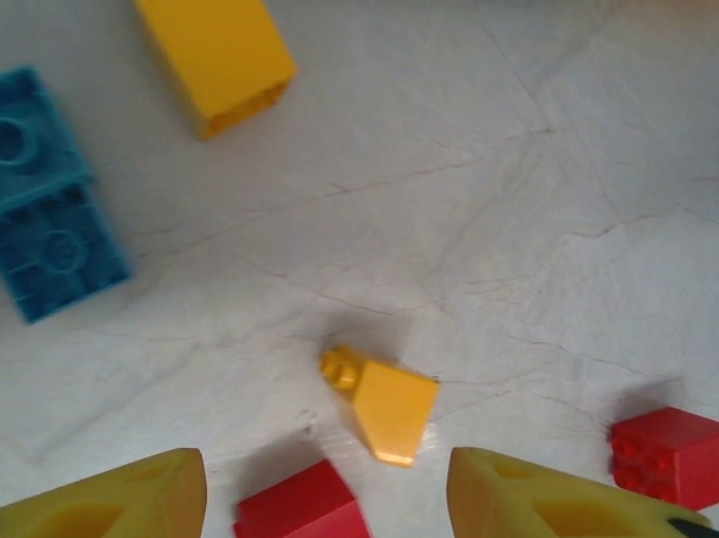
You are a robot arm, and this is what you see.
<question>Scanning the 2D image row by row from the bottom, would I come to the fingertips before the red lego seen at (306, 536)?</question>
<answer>no</answer>
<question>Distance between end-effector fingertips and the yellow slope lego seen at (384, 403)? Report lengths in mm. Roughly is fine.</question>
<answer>67 mm</answer>
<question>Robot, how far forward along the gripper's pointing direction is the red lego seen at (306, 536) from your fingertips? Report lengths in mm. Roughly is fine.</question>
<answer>35 mm</answer>
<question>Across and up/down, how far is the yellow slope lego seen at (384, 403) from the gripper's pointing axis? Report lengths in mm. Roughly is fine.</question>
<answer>20 mm right, 29 mm down</answer>
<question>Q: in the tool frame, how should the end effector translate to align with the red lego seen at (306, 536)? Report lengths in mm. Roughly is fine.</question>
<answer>6 mm left, 65 mm down</answer>
